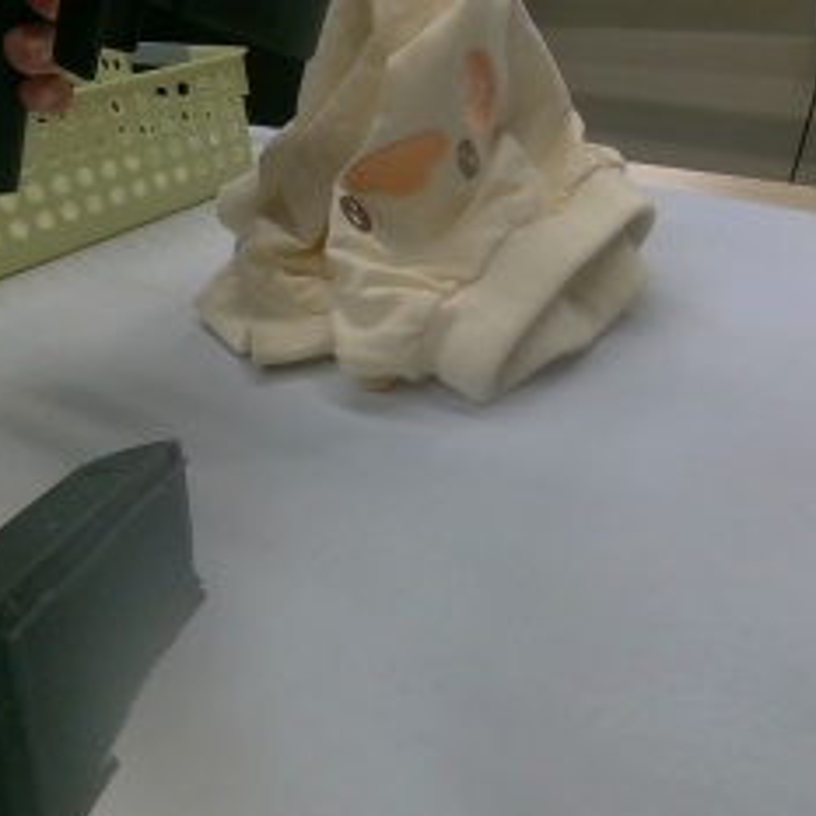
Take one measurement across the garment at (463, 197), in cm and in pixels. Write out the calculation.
Actual size ≈ 16.3 cm
Edge pixels: (257, 158), (646, 233)
Size in the image = sqrt((646 - 257)^2 + (233 - 158)^2) = 396 px
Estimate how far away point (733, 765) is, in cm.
16.0
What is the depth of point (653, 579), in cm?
20.3
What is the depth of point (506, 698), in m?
0.18
